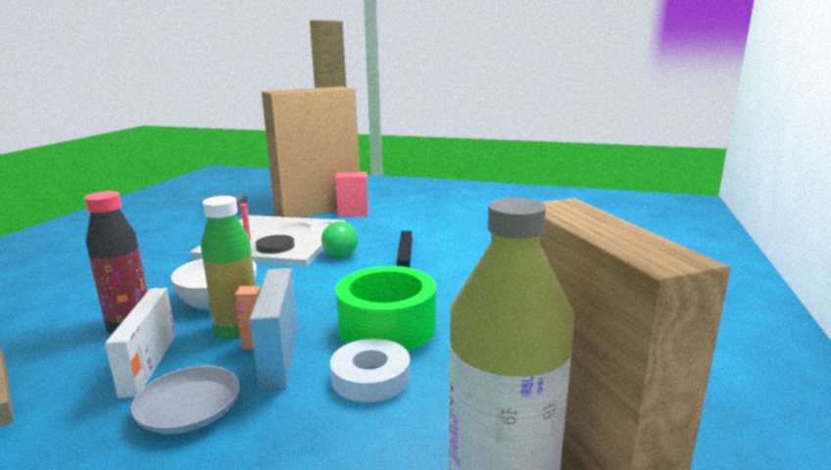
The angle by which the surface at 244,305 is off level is 90°.
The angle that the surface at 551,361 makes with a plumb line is 0°.
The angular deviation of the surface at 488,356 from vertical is 0°.
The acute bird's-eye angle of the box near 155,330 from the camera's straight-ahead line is 5°.
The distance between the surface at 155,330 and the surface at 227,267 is 3 inches.
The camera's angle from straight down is 70°.
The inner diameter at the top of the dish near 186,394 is 3 inches.
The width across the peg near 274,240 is 2 inches.
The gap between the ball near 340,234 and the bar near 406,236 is 2 inches.
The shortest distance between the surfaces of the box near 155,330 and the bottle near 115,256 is 1 inch.
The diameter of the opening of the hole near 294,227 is 2 inches.
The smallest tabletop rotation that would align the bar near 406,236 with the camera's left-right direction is 88°.
